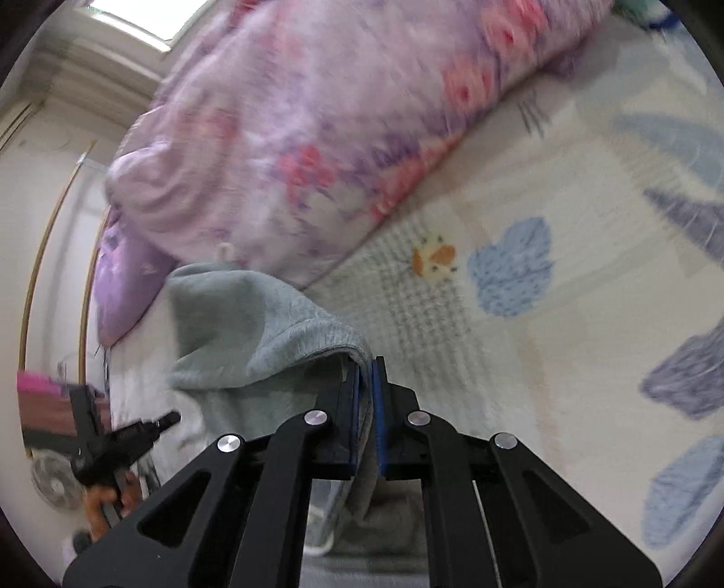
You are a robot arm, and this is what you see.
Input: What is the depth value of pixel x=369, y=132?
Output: About 8.3 in from the camera.
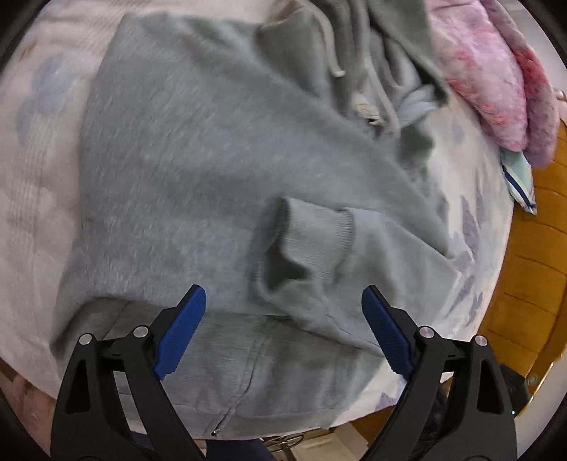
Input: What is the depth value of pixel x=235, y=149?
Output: About 6.0 in from the camera.
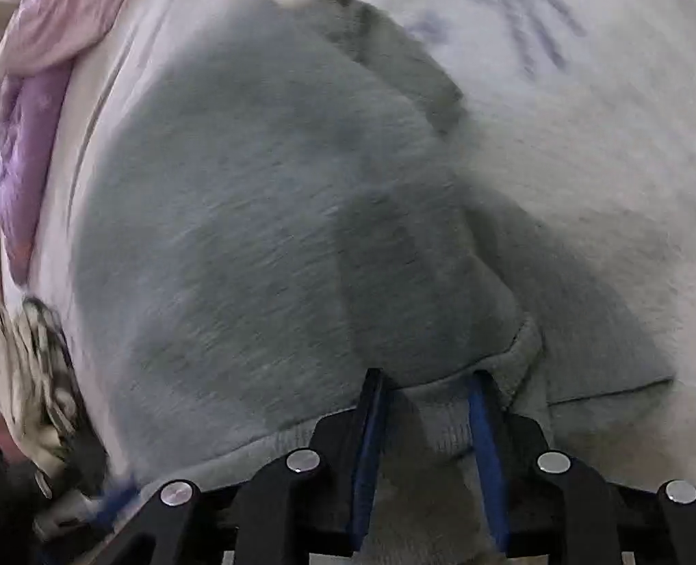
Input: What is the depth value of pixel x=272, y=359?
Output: About 5.6 in from the camera.
